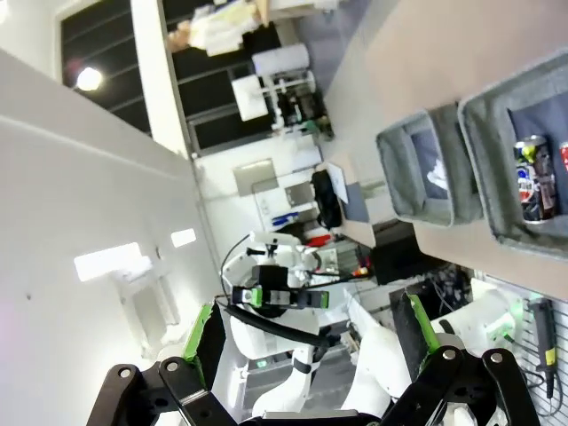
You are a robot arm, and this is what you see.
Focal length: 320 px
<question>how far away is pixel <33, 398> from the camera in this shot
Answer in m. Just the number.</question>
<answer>1.081</answer>
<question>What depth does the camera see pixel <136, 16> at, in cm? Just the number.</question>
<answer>512.0</answer>
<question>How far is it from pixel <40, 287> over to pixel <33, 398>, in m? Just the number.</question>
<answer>0.646</answer>
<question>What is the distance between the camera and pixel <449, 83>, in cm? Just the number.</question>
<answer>51.8</answer>
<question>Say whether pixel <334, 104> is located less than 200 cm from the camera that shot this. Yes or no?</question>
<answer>No</answer>
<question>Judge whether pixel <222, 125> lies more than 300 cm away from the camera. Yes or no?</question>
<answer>Yes</answer>
